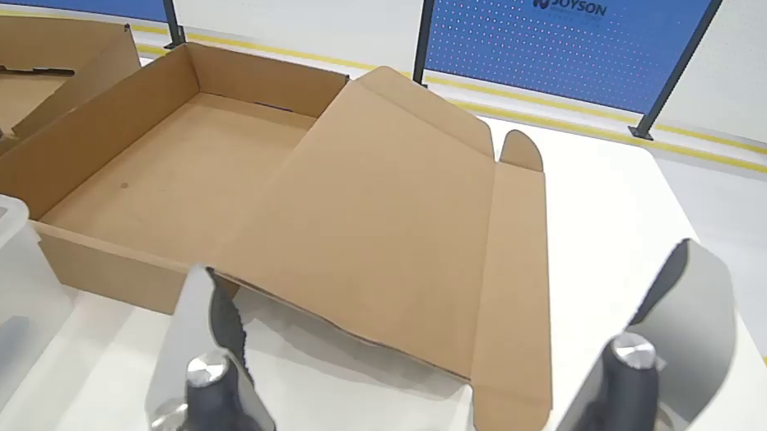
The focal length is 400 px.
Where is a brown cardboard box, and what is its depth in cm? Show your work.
Location: (364, 203)
Endpoints: (64, 116), (547, 293)
Span in the image = √((547 − 64)² + (293 − 116)²) = 514 px
True span ≈ 48.3 cm
Distance = focal length × true span / span in the image = 400 × 48.3 / 514 = 37.6 cm
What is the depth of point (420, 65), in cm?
235.0
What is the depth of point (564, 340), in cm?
34.1
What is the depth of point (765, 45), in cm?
206.0
